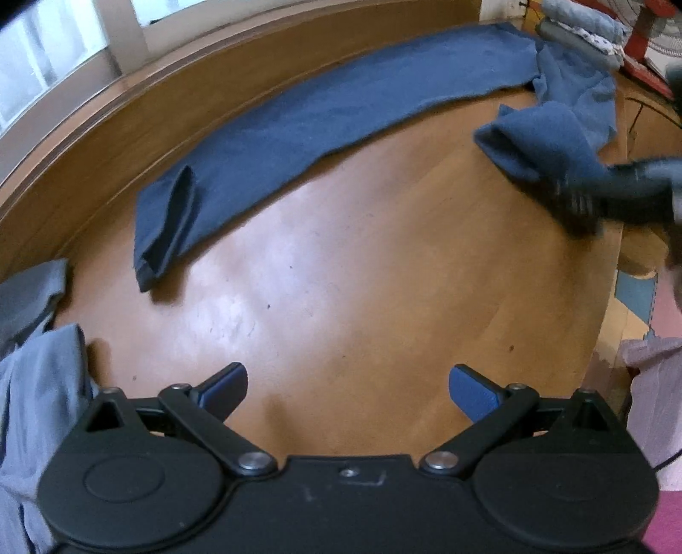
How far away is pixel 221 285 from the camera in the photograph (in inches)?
7.92

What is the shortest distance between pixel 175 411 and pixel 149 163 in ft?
1.011

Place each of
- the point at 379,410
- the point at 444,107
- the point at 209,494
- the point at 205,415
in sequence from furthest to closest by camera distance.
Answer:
the point at 444,107, the point at 379,410, the point at 205,415, the point at 209,494

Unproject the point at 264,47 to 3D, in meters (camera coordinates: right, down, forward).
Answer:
(-0.099, -0.289, 0.289)

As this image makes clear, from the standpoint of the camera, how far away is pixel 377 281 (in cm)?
19.6

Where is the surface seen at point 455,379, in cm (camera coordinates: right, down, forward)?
(4.6, 3.9, 12.5)

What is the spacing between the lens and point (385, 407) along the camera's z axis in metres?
0.158

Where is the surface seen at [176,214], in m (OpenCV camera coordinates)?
(-0.135, -0.059, 0.218)

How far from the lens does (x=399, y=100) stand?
30.0cm

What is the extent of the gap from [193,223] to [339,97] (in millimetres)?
214

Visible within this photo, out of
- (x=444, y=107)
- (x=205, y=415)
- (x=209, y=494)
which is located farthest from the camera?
(x=444, y=107)

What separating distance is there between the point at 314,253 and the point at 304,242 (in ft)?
0.040

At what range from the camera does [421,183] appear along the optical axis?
0.779 feet

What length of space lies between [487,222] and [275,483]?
219mm

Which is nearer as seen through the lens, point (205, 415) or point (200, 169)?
point (205, 415)

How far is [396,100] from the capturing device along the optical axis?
30.1 cm

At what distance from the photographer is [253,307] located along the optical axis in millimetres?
192

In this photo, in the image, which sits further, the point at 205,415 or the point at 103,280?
the point at 103,280

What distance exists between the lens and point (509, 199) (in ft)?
0.744

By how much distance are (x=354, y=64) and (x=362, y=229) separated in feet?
0.994

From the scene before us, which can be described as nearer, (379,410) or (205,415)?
(205,415)

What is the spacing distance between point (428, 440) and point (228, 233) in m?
0.192

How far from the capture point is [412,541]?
0.038 meters
